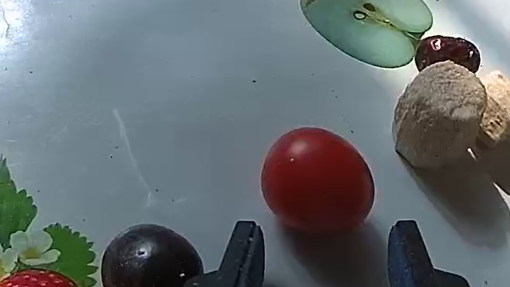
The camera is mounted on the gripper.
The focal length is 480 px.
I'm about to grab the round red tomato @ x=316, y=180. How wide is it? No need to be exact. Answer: 3 centimeters
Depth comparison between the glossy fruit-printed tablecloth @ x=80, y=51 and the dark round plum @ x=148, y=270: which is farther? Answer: the glossy fruit-printed tablecloth
